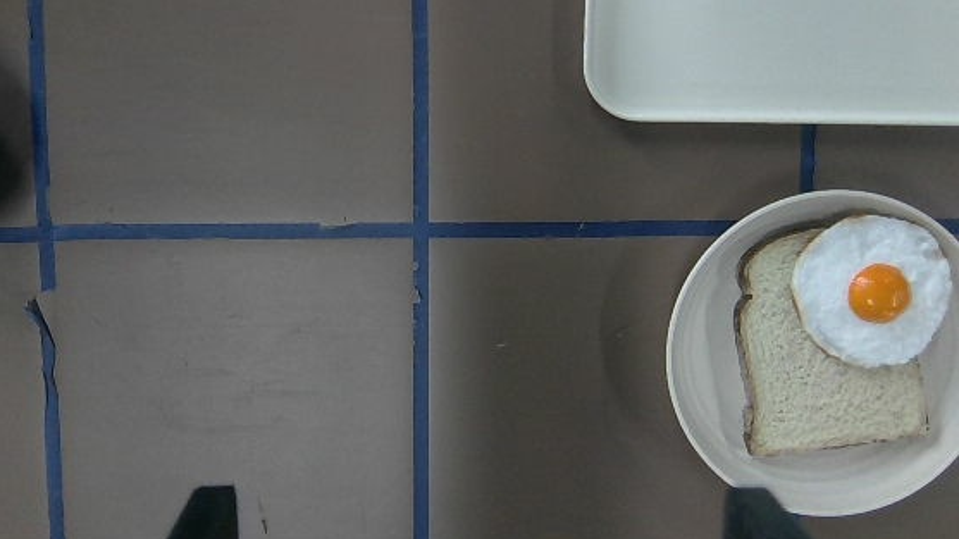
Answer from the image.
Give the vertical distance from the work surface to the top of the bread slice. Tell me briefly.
Its top is 21 mm up.
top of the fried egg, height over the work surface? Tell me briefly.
It reaches 31 mm.
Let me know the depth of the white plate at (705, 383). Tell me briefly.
496 mm or so.
